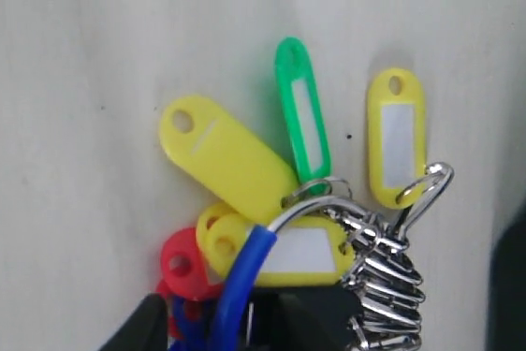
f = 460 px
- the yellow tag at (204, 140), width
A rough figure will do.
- About 2 centimeters across.
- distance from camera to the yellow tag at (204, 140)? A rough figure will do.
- About 13 centimeters.
